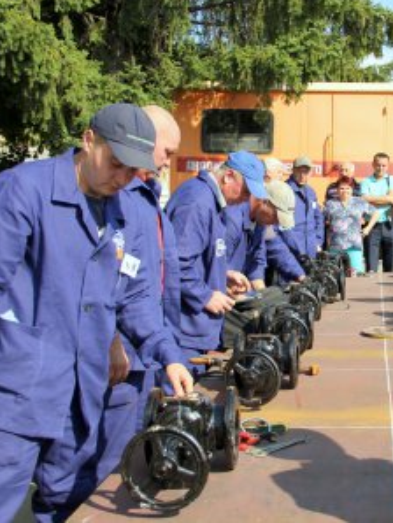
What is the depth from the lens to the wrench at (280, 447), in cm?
339.0
